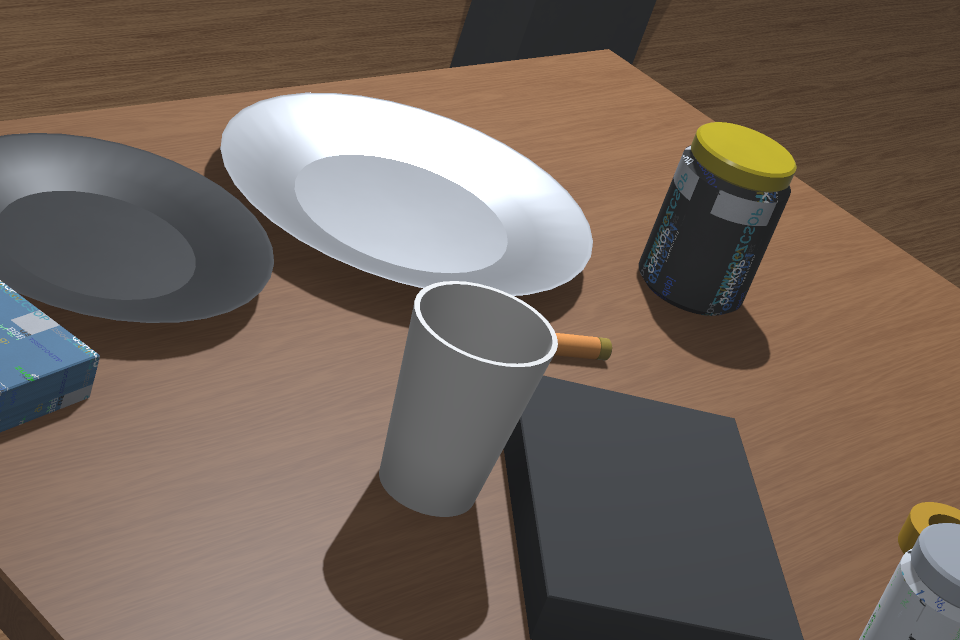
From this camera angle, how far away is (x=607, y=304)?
137.9 cm

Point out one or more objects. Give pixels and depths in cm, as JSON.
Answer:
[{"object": "box", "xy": [640, 522], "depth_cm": 111.1}]

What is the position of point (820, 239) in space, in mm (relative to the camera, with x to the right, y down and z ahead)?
(267, -63, 1578)

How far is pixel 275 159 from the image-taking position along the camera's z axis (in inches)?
54.68

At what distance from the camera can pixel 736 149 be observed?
53.93 inches

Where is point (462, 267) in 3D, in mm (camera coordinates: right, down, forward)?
(-12, -35, 1352)

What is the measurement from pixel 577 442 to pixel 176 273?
10.71 inches

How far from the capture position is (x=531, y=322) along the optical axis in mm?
1106

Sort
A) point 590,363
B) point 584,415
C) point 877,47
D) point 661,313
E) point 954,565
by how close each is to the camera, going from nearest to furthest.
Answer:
point 954,565
point 584,415
point 590,363
point 661,313
point 877,47

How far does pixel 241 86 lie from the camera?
11.347 feet

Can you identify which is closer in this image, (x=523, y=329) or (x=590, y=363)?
(x=523, y=329)

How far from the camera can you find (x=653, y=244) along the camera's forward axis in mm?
1406

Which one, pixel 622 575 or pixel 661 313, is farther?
pixel 661 313

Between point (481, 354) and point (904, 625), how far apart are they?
0.894ft

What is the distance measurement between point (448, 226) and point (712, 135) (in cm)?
19.2

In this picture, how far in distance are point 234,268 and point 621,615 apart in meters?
0.355

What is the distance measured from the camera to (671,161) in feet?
5.305

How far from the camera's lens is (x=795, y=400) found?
134.6 centimetres
